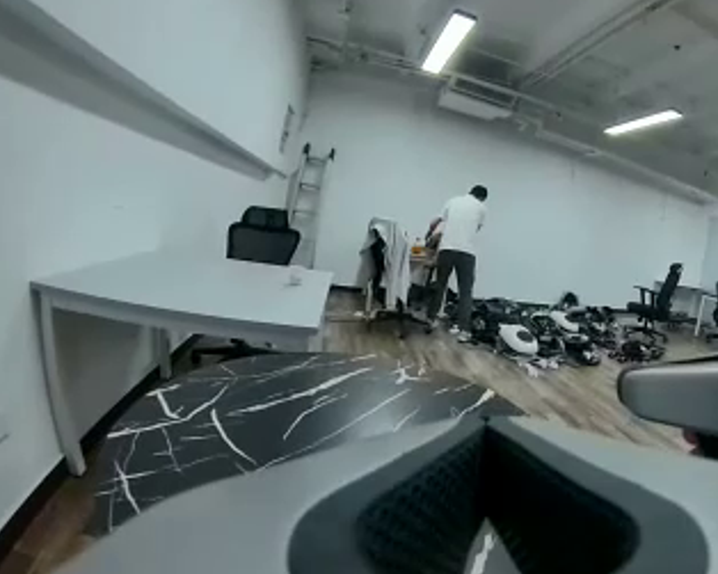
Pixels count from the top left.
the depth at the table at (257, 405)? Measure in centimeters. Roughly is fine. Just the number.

69

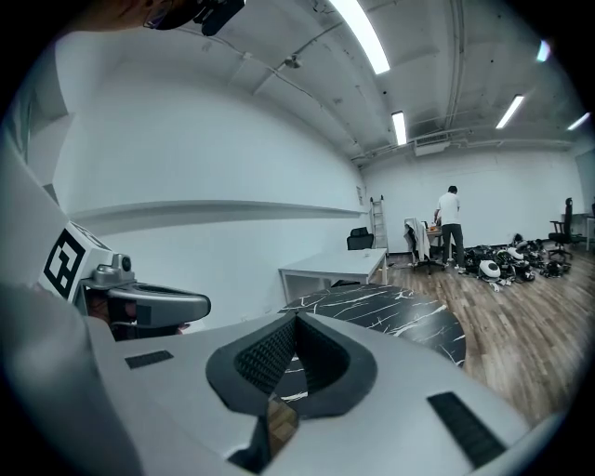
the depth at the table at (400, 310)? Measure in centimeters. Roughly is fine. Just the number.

49

